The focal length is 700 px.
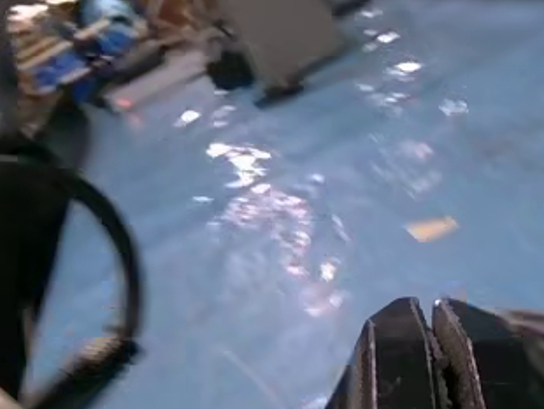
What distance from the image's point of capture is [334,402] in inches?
2.92

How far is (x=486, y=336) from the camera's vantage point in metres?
0.077

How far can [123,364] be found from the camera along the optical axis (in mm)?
160

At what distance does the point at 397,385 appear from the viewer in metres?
0.071

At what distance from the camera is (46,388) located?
14.4 centimetres

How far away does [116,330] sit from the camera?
16.6 cm

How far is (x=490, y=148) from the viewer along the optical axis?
456mm
